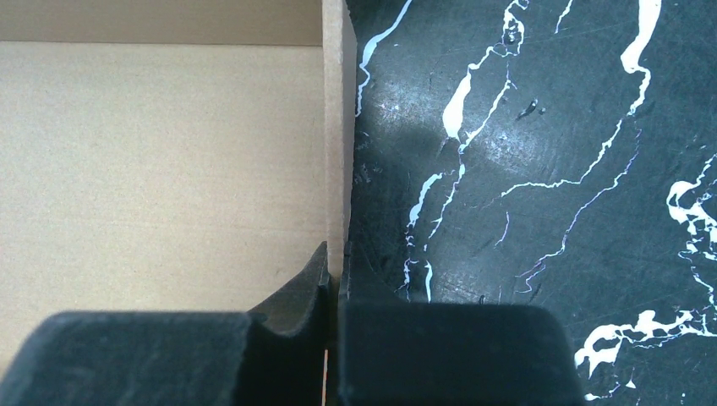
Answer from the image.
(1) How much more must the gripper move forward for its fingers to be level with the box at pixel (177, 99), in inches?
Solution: 2.4 inches.
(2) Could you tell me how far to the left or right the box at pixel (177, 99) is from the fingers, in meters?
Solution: Left 0.073 meters.
